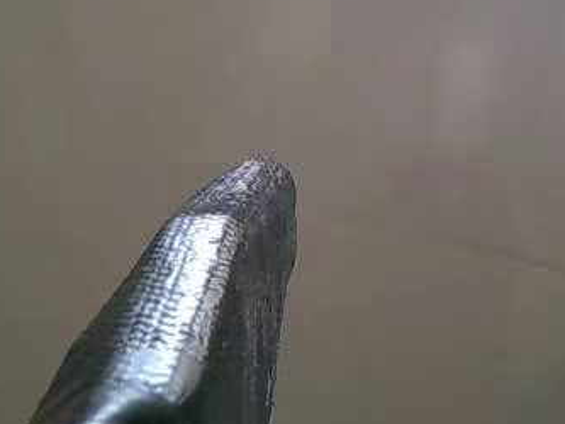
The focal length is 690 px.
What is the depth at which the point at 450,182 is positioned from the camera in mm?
346

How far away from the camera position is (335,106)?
345 mm

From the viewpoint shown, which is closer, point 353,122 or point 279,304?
point 279,304

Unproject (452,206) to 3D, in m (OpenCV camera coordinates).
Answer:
(0.088, -0.003, 0.354)

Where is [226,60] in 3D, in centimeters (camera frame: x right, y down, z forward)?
(-2.9, -7.8, 35.2)

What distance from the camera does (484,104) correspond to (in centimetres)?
31.6

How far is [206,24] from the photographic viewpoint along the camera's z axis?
13.57 inches

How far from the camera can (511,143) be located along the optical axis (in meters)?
0.322

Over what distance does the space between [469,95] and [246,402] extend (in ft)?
0.875

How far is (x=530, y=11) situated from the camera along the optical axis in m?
0.284

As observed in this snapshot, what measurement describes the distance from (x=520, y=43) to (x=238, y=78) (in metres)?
0.143

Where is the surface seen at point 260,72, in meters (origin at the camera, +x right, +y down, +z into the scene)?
(-0.011, -0.071, 0.349)

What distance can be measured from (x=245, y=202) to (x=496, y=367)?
353 mm

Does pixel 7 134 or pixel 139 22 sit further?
pixel 7 134

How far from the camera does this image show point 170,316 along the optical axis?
6.8cm

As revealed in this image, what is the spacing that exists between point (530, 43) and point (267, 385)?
25.4 centimetres

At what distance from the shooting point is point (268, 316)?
87 millimetres

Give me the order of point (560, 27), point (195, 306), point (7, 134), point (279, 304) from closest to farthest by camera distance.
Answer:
point (195, 306) < point (279, 304) < point (560, 27) < point (7, 134)

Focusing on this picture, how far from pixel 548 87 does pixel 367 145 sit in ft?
0.316

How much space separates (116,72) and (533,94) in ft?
0.720

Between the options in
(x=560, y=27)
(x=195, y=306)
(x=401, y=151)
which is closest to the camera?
(x=195, y=306)

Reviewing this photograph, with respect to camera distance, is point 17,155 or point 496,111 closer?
point 496,111

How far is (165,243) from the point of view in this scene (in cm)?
7.7
